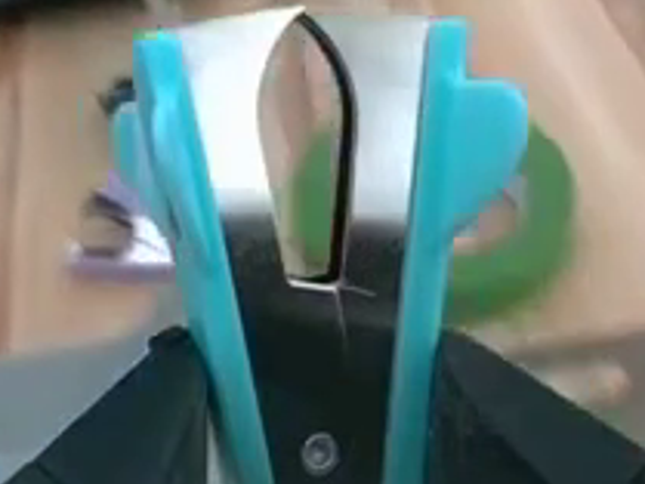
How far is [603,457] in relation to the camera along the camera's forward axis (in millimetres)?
79

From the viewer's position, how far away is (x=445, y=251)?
103mm

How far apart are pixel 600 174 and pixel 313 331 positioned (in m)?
0.389

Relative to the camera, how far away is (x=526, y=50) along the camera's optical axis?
530 mm

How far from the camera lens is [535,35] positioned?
0.538 m

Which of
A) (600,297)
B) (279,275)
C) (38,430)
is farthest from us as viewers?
(600,297)

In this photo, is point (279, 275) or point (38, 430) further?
point (38, 430)

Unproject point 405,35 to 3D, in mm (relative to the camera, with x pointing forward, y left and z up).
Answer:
(102, -8, 21)

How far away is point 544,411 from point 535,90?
1.444ft

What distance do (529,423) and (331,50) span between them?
0.137ft

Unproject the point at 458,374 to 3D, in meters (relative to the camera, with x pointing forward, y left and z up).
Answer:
(0.096, -0.012, -0.012)

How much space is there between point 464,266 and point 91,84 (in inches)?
9.41

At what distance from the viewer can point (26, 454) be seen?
0.374 m

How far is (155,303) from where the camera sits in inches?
16.81

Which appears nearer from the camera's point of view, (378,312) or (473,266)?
(378,312)

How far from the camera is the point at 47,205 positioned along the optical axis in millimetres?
469

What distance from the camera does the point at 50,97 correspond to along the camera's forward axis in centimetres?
52.5

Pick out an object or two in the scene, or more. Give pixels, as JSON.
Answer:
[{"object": "teal staple remover", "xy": [310, 248]}]
